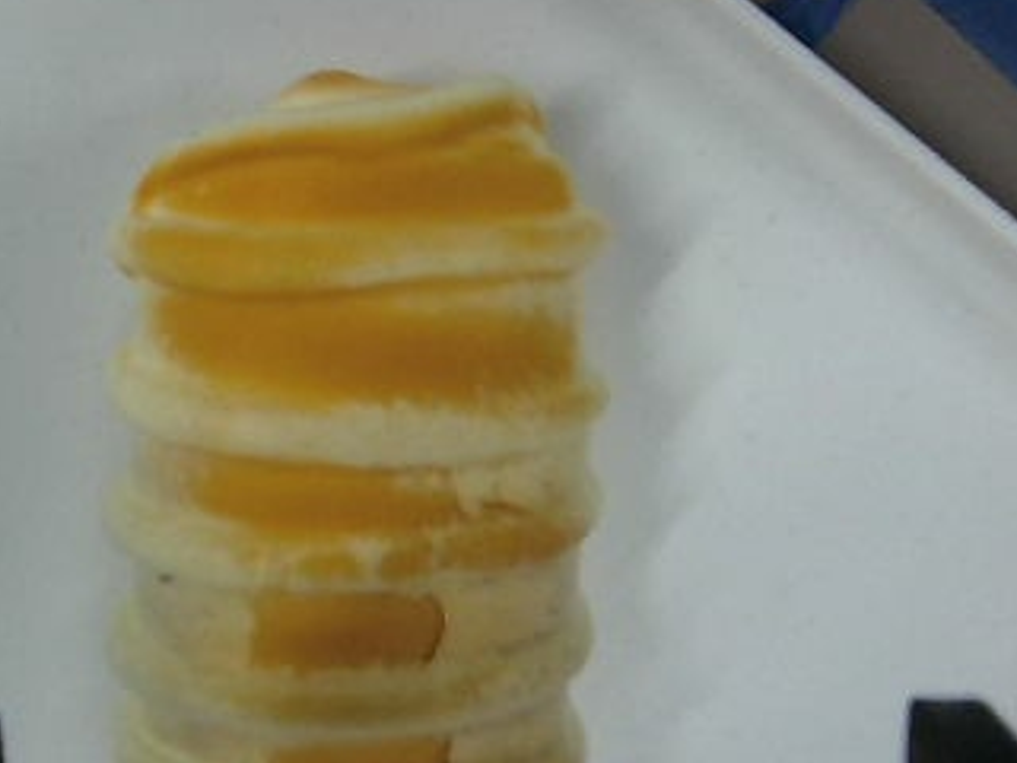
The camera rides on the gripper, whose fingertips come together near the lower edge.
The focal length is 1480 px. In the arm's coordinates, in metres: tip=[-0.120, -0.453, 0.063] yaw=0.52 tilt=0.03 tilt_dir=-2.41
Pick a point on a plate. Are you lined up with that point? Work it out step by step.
Plate: at (907, 468)
Where the gripper would land: (437, 636)
Offset right in the picture ≈ 0.071 m
Offset up in the picture ≈ 0.009 m
Picture right, in the arm's axes = (cos(yaw), sin(yaw)) = (cos(0.52), sin(0.52)) = (0.868, 0.497)
Picture up, in the arm's axes = (-sin(yaw), cos(yaw)) = (-0.497, 0.868)
Move = offset right × picture right + offset up × picture up = 0.071 × (0.868, 0.497) + 0.009 × (-0.497, 0.868) = (0.057, 0.043) m
Goal = tip + move = (-0.120, -0.453) + (0.057, 0.043) = (-0.063, -0.410) m
Distance to move = √(0.057² + 0.043²) = 0.071 m
Lined up (within 0.02 m)? 0.071 ≥ 0.02, so no
